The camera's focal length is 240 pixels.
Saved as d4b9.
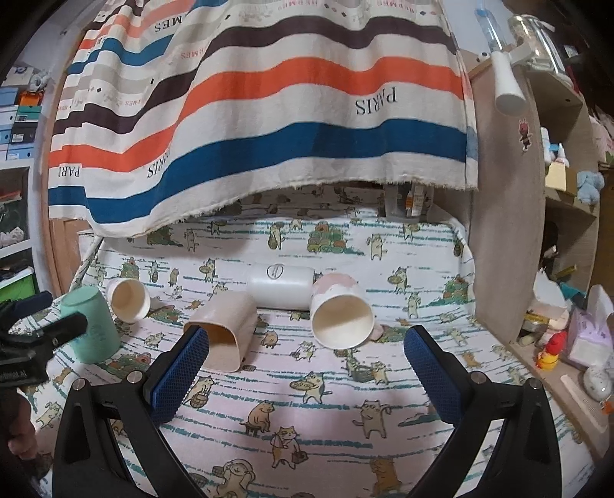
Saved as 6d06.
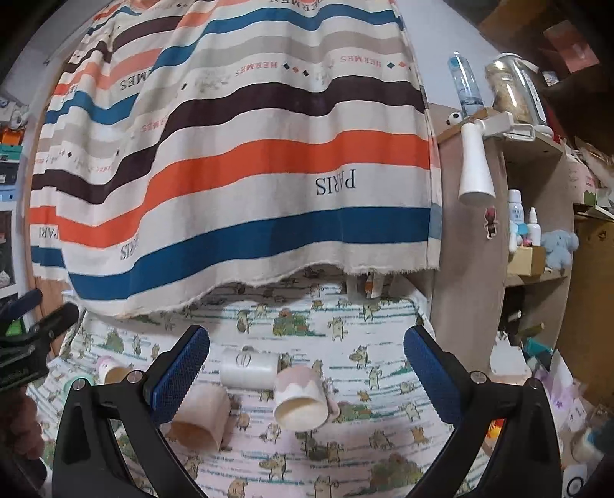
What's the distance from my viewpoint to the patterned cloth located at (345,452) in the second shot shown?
~25.3 centimetres.
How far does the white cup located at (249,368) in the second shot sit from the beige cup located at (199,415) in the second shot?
~14.8 centimetres.
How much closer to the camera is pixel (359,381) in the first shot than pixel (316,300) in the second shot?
26.2 centimetres.
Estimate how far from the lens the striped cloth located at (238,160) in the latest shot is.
~38.1 centimetres.
